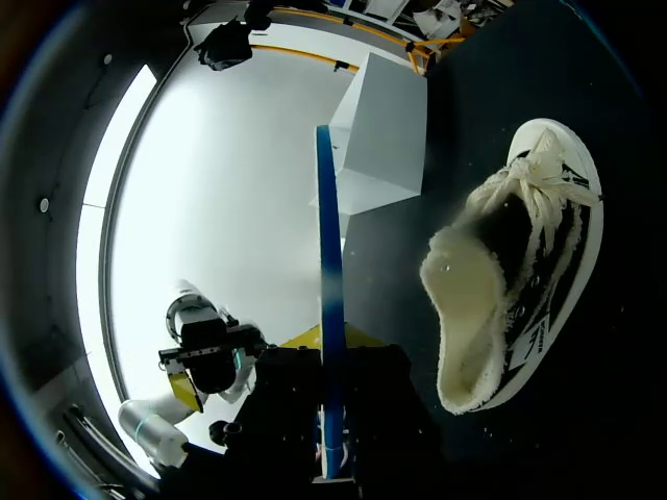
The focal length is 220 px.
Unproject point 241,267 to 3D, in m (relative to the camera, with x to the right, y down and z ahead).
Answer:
(-0.657, 0.148, 1.471)

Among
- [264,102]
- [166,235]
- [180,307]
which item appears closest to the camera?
[180,307]

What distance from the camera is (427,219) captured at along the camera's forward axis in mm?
315

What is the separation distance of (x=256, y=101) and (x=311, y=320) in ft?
5.898

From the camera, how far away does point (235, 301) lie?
4.804ft

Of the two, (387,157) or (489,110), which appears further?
(387,157)

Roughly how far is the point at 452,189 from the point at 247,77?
6.571ft

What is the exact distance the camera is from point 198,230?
1.389m

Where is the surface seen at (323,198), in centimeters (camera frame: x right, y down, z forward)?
(-0.4, -2.1, 9.6)

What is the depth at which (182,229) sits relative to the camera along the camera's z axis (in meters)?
1.359

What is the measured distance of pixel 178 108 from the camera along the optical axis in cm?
127.0

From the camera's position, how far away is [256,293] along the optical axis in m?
1.500

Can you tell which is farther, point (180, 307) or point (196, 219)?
point (196, 219)

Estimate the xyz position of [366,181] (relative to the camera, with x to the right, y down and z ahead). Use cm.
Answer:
(5.5, -10.7, 35.1)

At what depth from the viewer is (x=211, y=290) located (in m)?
1.422

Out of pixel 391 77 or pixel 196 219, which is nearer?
pixel 391 77

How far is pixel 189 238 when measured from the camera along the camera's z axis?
54.10 inches

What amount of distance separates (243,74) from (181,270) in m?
1.731

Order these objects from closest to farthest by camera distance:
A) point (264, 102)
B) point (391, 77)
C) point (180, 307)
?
point (180, 307) → point (391, 77) → point (264, 102)

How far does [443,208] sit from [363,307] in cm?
28.8

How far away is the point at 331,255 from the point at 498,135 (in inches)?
10.22

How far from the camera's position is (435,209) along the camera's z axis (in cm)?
30.1

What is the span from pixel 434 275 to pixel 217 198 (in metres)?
1.604
